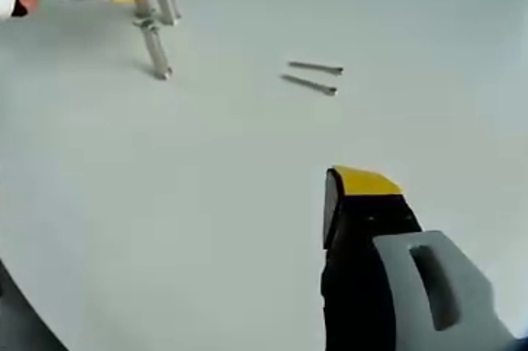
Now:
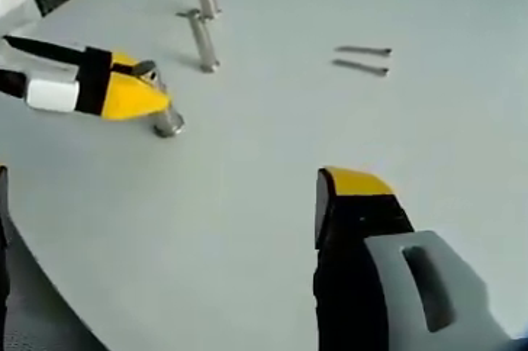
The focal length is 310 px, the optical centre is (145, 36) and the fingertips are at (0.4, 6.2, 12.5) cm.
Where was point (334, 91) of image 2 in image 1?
[279, 107]
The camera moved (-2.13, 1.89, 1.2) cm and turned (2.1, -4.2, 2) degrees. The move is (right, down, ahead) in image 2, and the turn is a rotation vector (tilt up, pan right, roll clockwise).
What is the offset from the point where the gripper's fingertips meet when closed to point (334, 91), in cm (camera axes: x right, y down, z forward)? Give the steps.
Match in image 1: (279, 107)
Lens distortion: too large to triangulate
Depth by eye: about 21.0 cm
Right of the camera: about 14.9 cm
Down from the camera: about 4.4 cm
From the fingertips = (right, down, depth) - fingertips = (14.9, 4.4, 21.0) - (0.4, 6.2, 12.5) = (14.5, -1.8, 8.5) cm
Between the fingers? no
